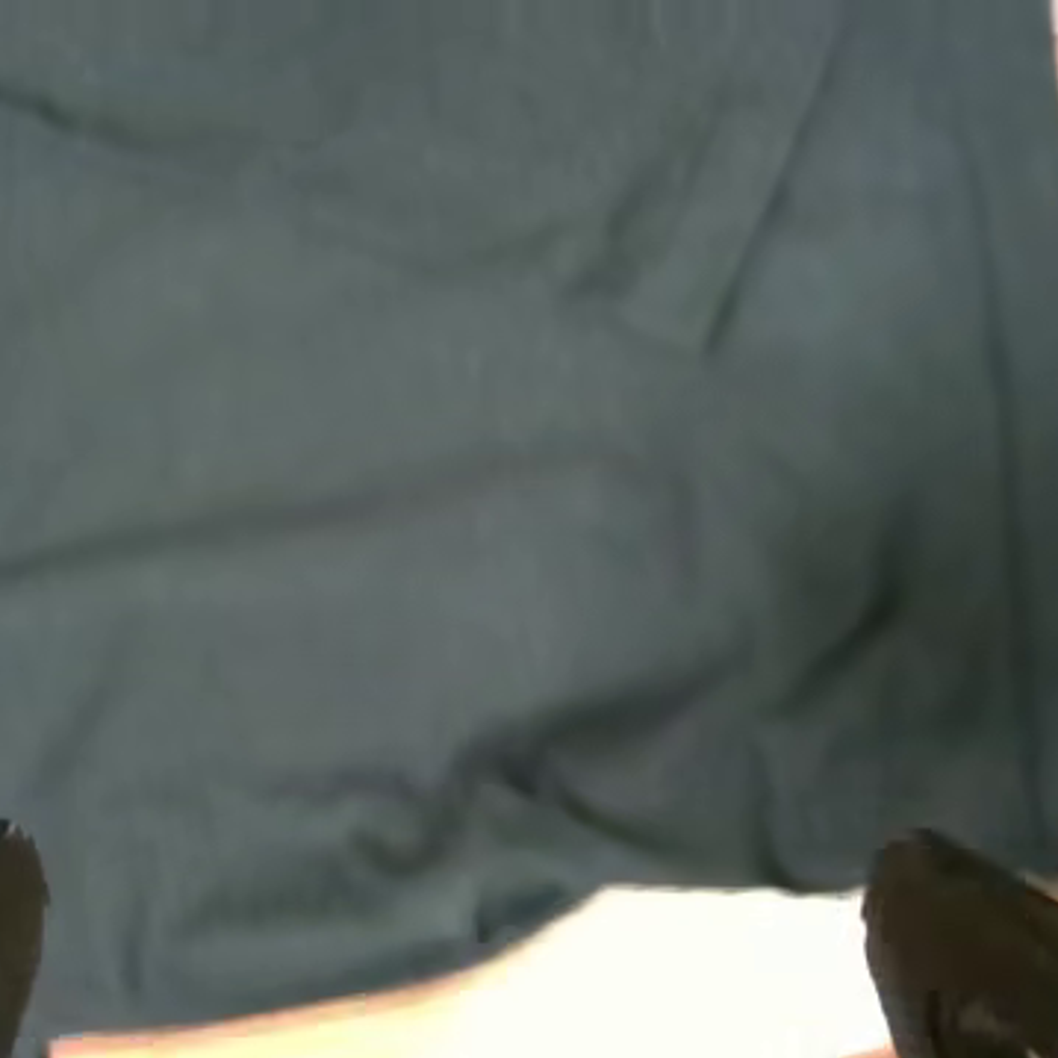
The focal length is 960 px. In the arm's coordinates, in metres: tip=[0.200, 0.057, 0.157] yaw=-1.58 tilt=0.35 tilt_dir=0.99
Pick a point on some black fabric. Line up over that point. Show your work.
Black fabric: pixel (319, 446)
Spot straight below the gripper: (643, 514)
Gap right in the image ≈ -0.092 m
Gap up in the image ≈ 0.012 m
Image right, in the arm's axes = (cos(yaw), sin(yaw)) = (cos(-1.58), sin(-1.58)) = (-0.009, -1.000)
Image up, in the arm's axes = (-sin(yaw), cos(yaw)) = (1.000, -0.009)
Move = gap right × image right + gap up × image up = -0.092 × (-0.009, -1.000) + 0.012 × (1.000, -0.009) = (0.013, 0.092) m
Target = tip + move = (0.200, 0.057) + (0.013, 0.092) = (0.213, 0.149) m
Distance to move = √(0.013² + 0.092²) = 0.093 m
Already lined up (within 0.02 m)? 0.093 ≥ 0.02, so no
